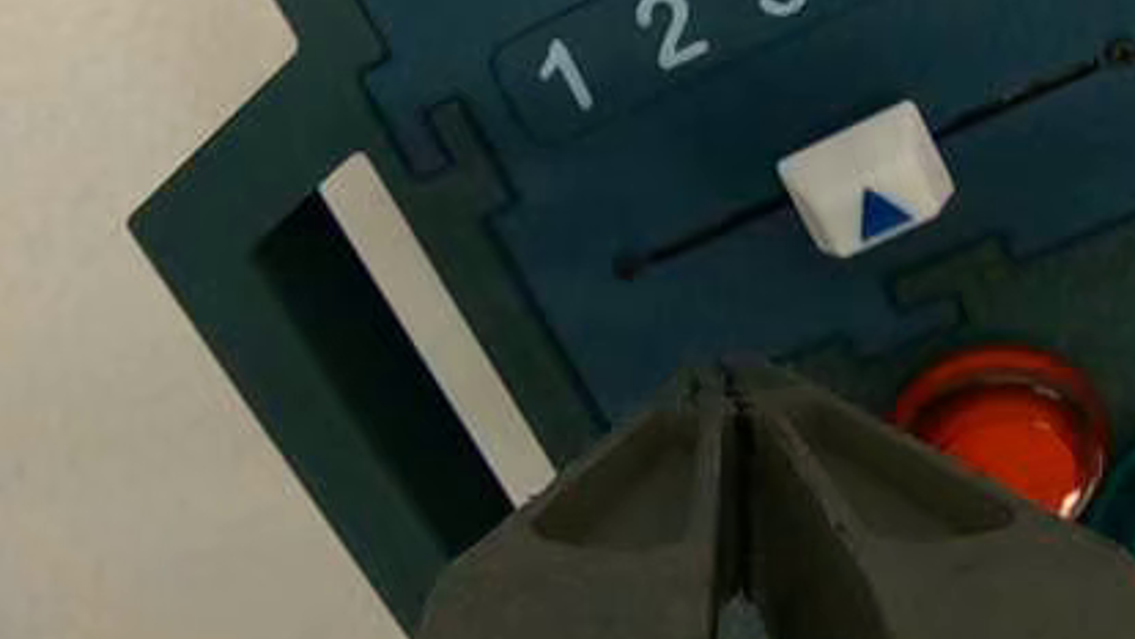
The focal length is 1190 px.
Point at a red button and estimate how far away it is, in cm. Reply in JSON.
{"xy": [1004, 429], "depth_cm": 16.2}
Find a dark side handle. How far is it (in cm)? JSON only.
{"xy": [401, 360], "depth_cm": 19.5}
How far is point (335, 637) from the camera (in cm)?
30.1
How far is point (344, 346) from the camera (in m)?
0.180
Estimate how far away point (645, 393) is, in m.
0.172
